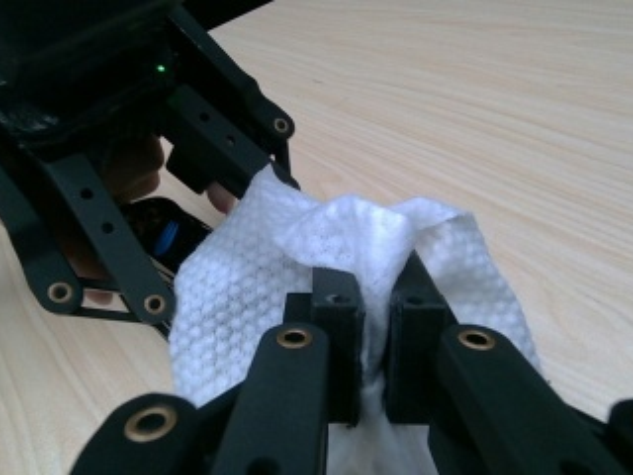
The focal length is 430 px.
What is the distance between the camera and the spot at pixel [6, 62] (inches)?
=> 3.5 in
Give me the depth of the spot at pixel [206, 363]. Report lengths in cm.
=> 9.8 cm
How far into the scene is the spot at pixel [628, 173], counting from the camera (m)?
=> 0.225 m
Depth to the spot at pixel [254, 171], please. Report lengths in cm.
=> 13.3 cm
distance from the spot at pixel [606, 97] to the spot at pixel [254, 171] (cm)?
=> 26.1 cm
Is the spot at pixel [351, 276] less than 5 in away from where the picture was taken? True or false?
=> true
